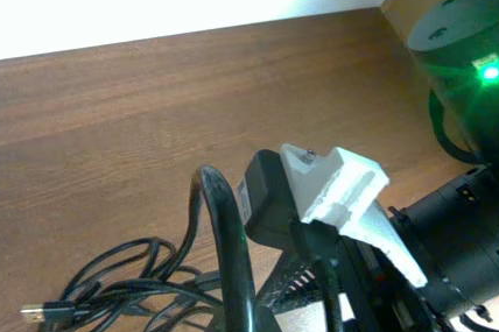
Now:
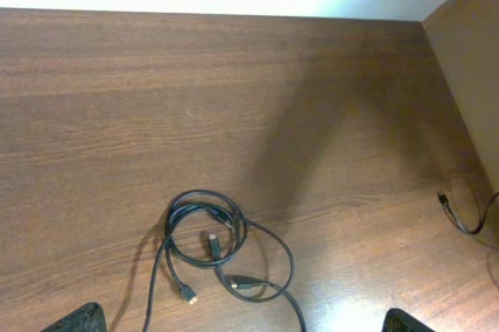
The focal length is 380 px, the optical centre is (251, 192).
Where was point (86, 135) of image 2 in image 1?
[68, 173]
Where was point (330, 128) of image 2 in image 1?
[307, 124]
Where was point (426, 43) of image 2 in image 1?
[387, 26]
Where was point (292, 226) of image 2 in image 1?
hidden
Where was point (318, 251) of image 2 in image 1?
hidden
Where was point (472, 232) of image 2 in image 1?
hidden
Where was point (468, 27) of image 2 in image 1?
[423, 4]
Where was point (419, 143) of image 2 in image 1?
[397, 124]
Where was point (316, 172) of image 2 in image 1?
hidden
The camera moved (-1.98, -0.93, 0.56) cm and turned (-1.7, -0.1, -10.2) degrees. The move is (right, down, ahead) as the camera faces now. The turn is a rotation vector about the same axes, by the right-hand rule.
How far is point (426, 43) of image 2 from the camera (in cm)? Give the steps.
In image 1: (387, 26)
Lens distortion: small
With the camera's turn undone = (387, 26) rotated by (1.7, 0.1, 10.2) degrees = (418, 40)
Disparity in x = 418 - 426 = -8 px, too small to triangulate
Estimated depth ≈ 98.8 cm
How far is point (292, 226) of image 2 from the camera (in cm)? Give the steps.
In image 1: hidden, so can't triangulate
Estimated depth ≈ 65.1 cm
